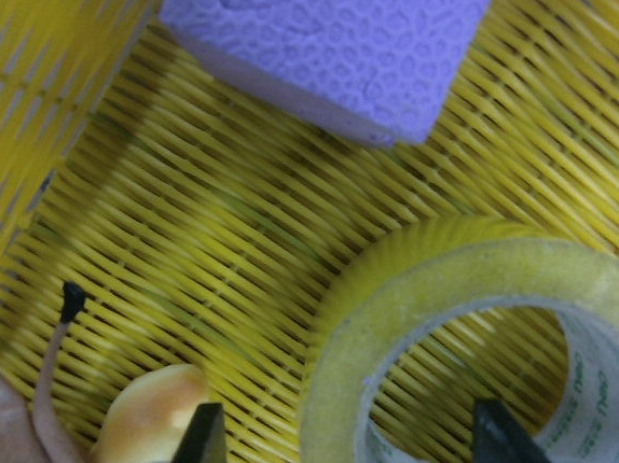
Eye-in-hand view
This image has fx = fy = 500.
hey which is further back, the purple sponge @ column 330, row 33 or the yellow tray @ column 156, row 195
Reply in plain English.

Looks like the yellow tray.

Estimate the camera's range to the spot at pixel column 267, row 74. Give it in mm. No need to be exact. Reply in plain English.

108 millimetres, roughly.

how far the yellow tray @ column 156, row 195 from the purple sponge @ column 330, row 33
Give it in mm. No need to be exact. Reply in plain English.

Best guess: 94 millimetres.

In this picture, how far from the camera is the spot at pixel column 389, row 206? Give it in mm. No need to be exact. Reply in plain English.

About 175 millimetres from the camera.

Could you check if the spot at pixel column 259, row 381 is closer to the camera than 82 millimetres? Yes or no?

No

